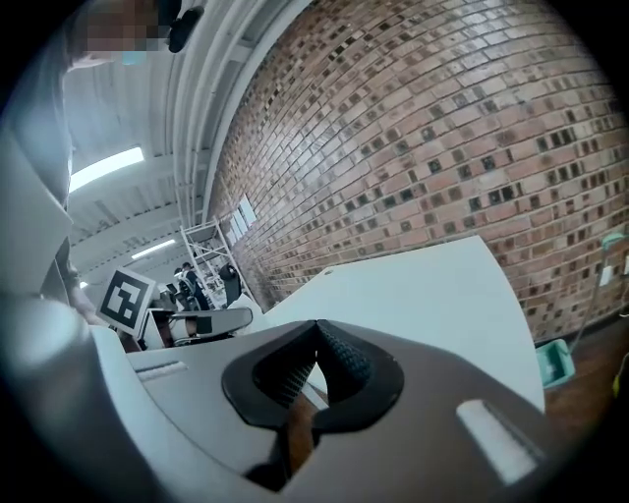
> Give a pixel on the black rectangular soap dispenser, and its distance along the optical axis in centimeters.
can't see any black rectangular soap dispenser
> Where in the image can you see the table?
414,294
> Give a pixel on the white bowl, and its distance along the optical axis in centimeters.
not in frame
